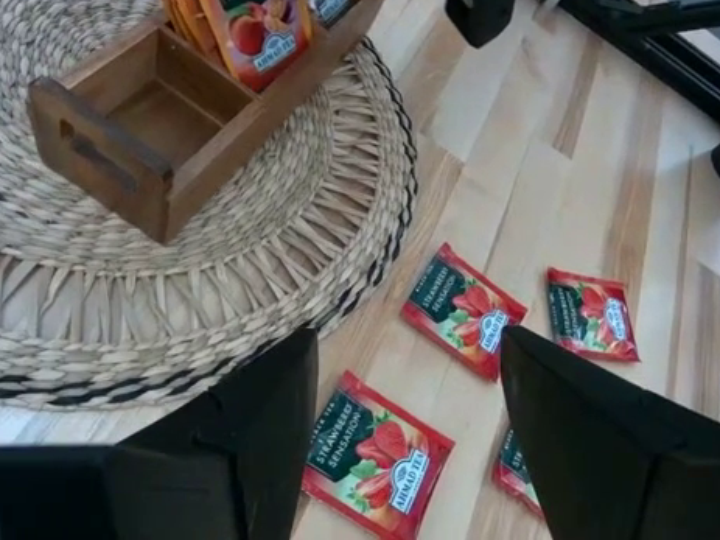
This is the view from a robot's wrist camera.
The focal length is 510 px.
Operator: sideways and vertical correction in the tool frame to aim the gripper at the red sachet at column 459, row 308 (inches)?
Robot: You'd move 2 in right and 3 in down.
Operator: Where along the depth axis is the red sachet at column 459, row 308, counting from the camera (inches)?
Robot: 13 in or so.
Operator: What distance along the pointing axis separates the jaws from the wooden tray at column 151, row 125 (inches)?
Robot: About 8 in.
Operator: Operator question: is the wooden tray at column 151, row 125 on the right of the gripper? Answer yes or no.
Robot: No.
